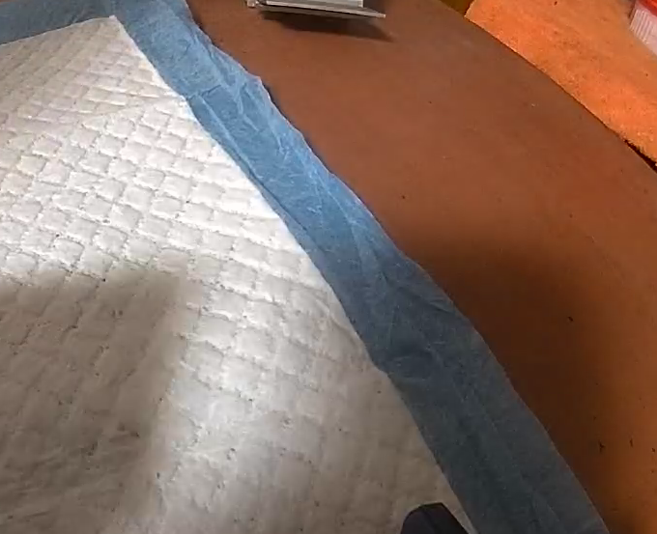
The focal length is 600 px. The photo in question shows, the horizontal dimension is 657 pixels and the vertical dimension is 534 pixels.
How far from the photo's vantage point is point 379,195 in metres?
0.192

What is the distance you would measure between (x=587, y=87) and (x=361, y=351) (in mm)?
249

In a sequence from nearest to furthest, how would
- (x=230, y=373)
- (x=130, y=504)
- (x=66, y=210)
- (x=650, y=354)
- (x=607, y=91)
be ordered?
(x=130, y=504), (x=230, y=373), (x=66, y=210), (x=650, y=354), (x=607, y=91)

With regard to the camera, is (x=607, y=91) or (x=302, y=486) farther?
(x=607, y=91)

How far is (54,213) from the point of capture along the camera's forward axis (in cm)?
15.2

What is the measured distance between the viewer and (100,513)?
102mm

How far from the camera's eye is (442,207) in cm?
19.6

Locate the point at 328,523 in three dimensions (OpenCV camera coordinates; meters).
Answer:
(0.002, 0.051, 0.114)

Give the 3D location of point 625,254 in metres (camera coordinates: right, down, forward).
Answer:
(0.116, -0.008, 0.209)

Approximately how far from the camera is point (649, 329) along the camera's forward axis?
185 mm

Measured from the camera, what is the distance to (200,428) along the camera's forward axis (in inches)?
4.73

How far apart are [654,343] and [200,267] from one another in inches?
5.97

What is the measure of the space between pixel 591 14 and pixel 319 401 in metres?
0.410

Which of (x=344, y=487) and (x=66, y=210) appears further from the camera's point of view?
(x=66, y=210)

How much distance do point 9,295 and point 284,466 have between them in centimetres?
7.8

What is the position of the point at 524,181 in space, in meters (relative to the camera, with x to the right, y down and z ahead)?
(0.077, -0.034, 0.221)

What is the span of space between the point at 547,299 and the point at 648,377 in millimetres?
43

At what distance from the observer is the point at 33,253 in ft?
0.462

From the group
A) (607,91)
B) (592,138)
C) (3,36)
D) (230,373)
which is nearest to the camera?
(230,373)

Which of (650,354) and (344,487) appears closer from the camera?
(344,487)

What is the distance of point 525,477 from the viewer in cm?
13.0

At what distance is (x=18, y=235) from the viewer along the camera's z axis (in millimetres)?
144

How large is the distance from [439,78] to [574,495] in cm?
19.1
